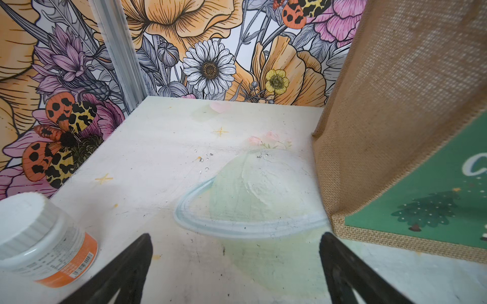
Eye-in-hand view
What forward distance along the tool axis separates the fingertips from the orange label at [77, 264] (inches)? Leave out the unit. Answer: 1.1
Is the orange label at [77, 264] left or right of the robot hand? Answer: left
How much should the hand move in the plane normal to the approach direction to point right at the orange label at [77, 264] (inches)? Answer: 5.6 left / 2.6 down
